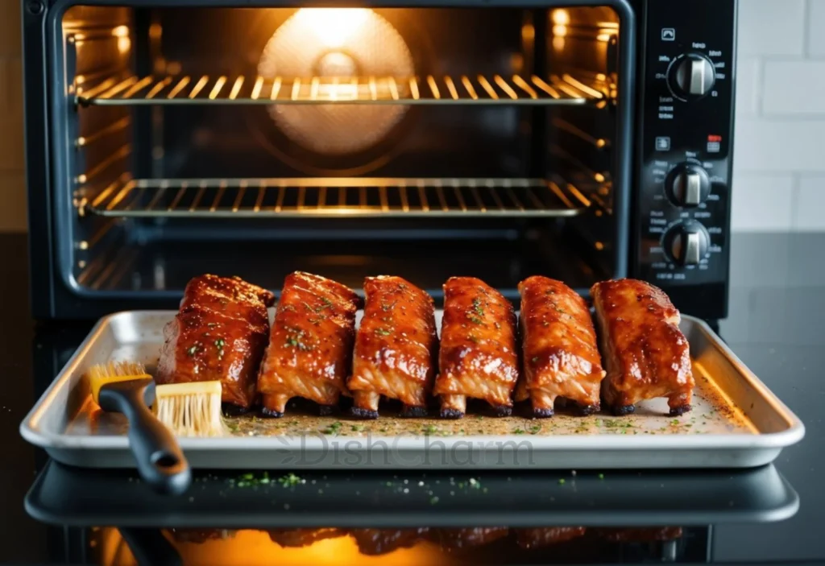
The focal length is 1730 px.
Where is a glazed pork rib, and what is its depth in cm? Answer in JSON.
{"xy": [308, 343], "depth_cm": 107.0}
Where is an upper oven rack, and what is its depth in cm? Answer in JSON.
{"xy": [342, 91], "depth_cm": 145.2}
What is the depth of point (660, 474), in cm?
100.3
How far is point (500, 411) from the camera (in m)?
1.07
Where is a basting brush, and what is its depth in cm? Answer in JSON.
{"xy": [143, 424], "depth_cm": 95.8}
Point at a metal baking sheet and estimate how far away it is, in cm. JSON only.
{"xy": [431, 444], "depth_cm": 98.6}
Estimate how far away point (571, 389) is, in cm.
105.9
